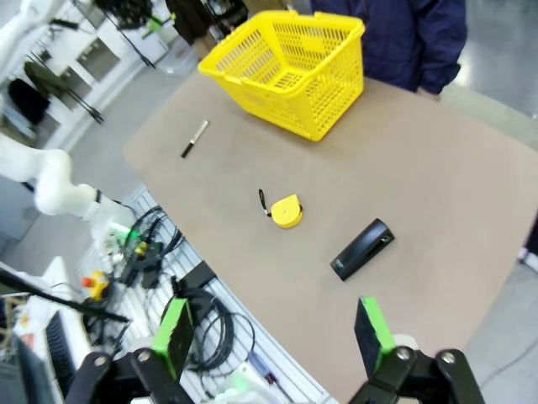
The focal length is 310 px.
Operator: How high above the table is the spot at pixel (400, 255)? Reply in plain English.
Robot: Relative to the table, the height of the spot at pixel (400, 255) is 0 cm.
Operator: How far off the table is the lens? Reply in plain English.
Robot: The camera is 51 cm above the table.
